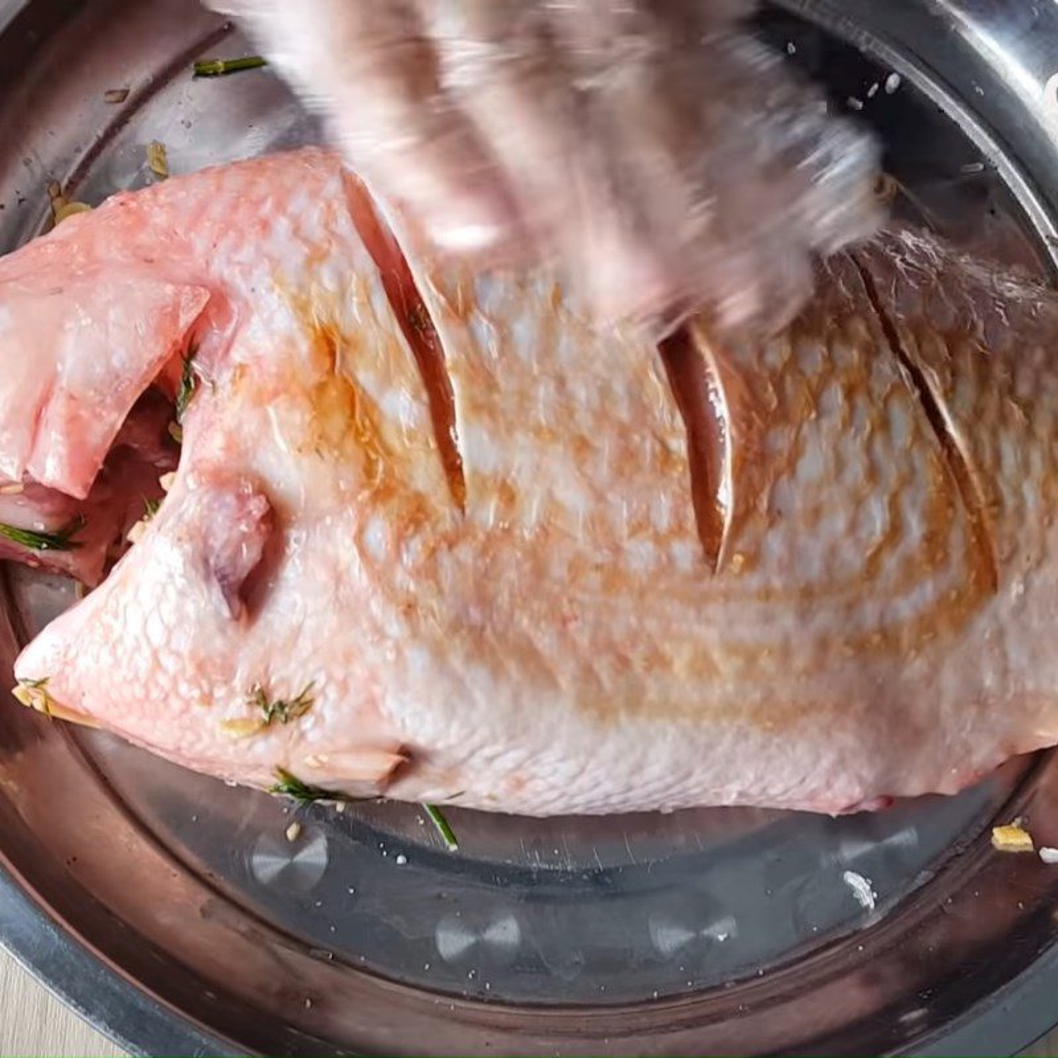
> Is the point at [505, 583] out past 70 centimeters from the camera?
no
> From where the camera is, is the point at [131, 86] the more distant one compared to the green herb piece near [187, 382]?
yes
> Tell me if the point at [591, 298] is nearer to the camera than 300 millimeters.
no
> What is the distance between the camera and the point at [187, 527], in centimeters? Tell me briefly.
The camera is separated from the point at [187, 527] by 44.9 centimeters.
